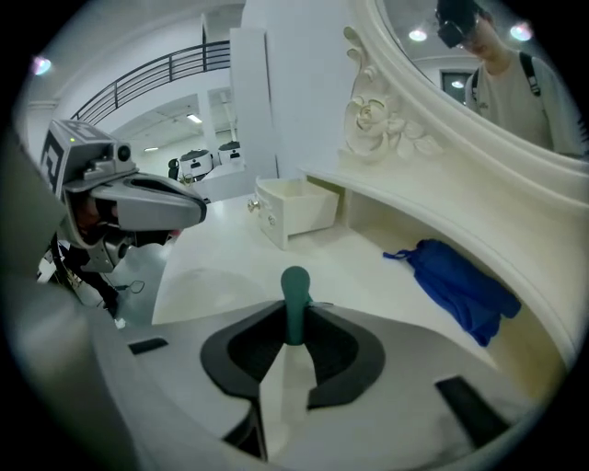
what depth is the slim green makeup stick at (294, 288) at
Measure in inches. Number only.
4.2

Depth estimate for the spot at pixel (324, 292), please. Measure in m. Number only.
0.141

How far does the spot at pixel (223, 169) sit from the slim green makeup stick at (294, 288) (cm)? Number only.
148.2

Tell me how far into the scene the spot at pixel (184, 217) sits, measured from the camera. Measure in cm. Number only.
10.0

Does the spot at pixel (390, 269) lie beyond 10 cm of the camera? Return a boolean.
True

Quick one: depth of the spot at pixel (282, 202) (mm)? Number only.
174

